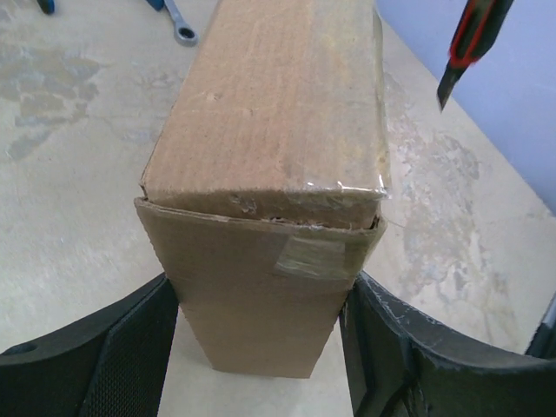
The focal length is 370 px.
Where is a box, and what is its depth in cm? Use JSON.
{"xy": [264, 182], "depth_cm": 8.4}
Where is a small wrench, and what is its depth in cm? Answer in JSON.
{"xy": [185, 35], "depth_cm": 38.0}
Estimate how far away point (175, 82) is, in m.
0.343
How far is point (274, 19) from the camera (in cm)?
12.4
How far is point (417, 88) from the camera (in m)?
0.547
